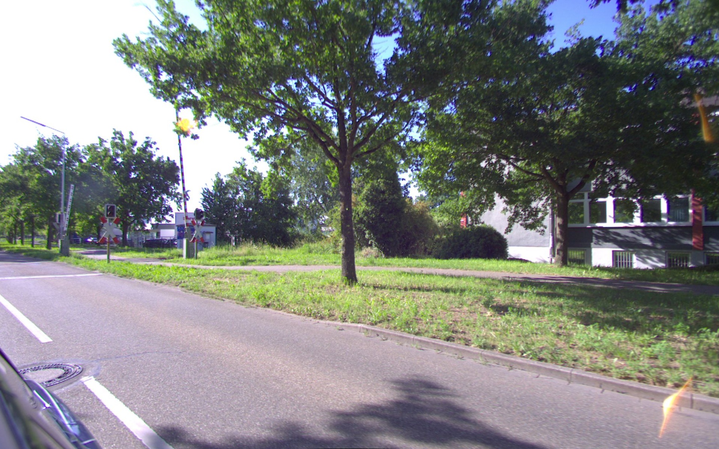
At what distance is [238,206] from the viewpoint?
135ft

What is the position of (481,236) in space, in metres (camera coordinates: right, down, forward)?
(7.13, 0.70, 20.86)

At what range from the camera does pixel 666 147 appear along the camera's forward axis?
1020 cm

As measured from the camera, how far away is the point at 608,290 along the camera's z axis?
8.72 m

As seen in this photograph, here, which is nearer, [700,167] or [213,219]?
[700,167]

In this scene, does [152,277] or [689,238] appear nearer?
[152,277]

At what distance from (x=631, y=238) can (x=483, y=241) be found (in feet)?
25.9

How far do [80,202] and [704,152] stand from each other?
1751 inches

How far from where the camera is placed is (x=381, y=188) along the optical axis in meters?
21.4

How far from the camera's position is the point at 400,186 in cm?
2210

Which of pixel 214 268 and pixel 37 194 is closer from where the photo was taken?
pixel 214 268

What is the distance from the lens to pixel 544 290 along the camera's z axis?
29.4ft

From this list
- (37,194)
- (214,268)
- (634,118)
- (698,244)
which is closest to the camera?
(634,118)

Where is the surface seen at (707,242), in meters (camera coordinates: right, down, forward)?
(17.09, 0.89, 18.05)

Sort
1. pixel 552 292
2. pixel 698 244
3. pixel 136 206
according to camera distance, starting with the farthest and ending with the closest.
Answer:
1. pixel 136 206
2. pixel 698 244
3. pixel 552 292

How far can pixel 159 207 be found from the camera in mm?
45939

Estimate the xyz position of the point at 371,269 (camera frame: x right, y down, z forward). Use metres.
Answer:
(0.63, 1.66, 13.70)

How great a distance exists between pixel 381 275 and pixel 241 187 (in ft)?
115

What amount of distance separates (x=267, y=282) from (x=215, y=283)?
1614 mm

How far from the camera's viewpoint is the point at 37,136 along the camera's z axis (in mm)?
35945

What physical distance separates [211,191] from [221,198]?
2172mm

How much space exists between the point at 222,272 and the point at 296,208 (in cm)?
3351

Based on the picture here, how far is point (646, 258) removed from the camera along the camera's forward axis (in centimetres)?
1951
